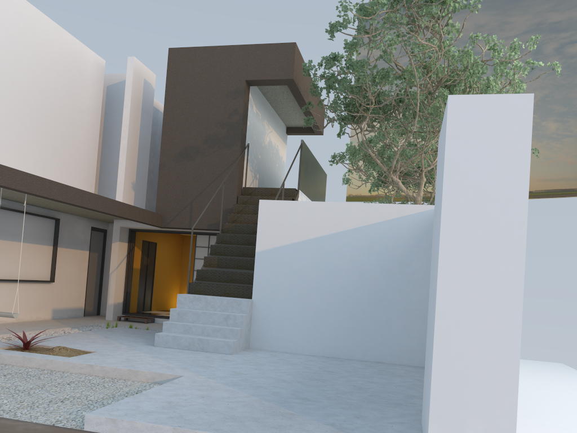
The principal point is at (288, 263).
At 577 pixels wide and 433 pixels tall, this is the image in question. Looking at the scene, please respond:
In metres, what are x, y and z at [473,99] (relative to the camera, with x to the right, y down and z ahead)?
(1.12, -1.00, 3.02)

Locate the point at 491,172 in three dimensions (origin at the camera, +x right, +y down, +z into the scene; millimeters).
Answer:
(1215, -546, 2975)

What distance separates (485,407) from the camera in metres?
2.91

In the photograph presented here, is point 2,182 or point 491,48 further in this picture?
point 491,48

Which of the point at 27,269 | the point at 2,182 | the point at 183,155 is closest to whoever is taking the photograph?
the point at 2,182

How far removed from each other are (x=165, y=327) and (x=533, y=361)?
1160 cm

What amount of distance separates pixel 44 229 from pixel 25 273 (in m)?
0.95

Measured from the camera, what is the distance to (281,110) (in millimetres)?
12080

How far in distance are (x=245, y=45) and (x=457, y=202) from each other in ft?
27.2

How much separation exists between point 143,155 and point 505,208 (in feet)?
32.9

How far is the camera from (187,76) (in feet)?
33.7

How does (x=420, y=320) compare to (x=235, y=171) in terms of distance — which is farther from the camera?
(x=235, y=171)

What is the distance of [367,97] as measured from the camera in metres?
9.81

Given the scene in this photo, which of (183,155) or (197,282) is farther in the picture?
(183,155)

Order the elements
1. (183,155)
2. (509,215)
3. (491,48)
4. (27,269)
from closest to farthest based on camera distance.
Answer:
(509,215) → (491,48) → (27,269) → (183,155)

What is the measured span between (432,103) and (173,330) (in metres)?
5.80

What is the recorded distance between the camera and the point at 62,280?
10333 mm

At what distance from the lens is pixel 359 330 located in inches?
279

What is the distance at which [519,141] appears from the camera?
2949 mm

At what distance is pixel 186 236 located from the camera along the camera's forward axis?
45.5 feet

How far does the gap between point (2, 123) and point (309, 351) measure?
6551 mm

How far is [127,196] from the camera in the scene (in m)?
11.0

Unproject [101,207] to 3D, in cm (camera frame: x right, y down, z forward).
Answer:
(-310, -92, 822)
